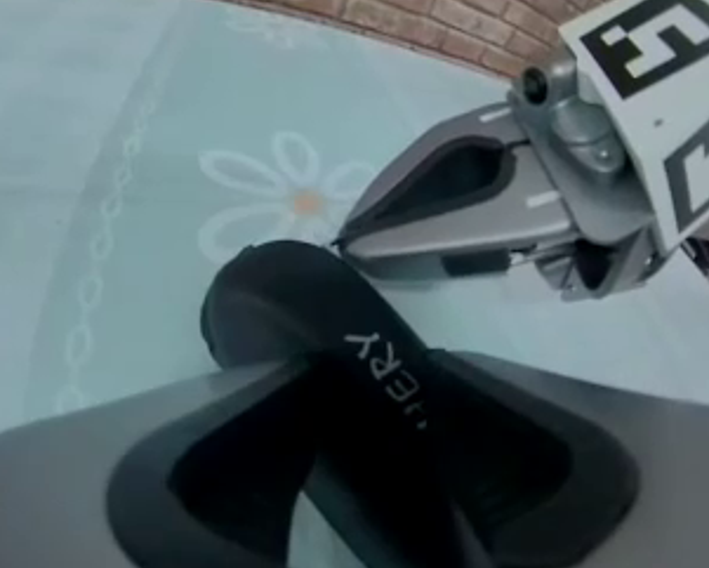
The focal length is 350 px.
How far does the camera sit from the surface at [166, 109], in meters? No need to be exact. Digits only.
0.23
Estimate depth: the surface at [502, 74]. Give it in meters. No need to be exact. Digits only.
0.71
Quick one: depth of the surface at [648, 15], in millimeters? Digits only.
88
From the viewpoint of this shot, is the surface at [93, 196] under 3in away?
Nope.
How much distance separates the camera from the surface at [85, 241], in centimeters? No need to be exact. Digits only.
16
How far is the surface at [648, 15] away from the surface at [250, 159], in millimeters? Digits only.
244
